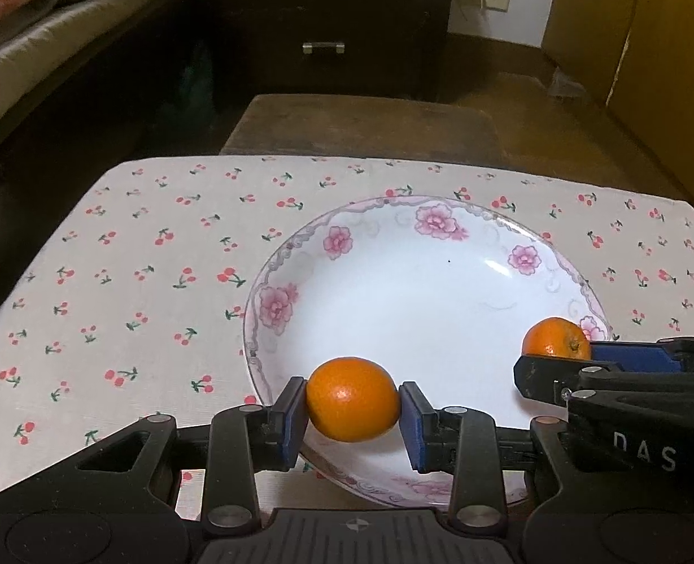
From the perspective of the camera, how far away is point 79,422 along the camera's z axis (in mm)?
183

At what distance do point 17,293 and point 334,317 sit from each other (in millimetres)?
232

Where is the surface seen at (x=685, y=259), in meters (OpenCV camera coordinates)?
(0.294, -0.022, 0.280)

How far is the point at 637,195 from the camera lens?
32.3cm

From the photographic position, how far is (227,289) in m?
0.251

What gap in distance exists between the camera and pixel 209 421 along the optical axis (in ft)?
0.631

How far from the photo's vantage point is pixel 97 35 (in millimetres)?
405

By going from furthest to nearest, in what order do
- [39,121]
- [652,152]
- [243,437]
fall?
[652,152] > [39,121] > [243,437]

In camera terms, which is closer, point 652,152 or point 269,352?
point 269,352

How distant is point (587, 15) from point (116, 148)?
1217 mm

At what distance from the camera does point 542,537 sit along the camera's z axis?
1.99 inches

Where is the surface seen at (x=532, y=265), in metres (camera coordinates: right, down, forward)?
(0.113, -0.010, 0.240)

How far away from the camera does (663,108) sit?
68.7 centimetres

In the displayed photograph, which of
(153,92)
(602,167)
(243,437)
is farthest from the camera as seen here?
(602,167)

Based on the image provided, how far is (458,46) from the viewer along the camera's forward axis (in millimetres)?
1203

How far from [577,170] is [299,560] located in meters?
1.038

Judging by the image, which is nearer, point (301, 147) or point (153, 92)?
point (301, 147)

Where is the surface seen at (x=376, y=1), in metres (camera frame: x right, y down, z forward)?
(0.062, -0.616, 0.781)

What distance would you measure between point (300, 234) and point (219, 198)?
112mm

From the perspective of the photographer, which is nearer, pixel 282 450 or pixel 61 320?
pixel 282 450

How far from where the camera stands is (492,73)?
1243 millimetres

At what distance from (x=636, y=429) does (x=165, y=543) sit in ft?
0.319

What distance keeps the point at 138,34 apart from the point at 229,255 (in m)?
0.519
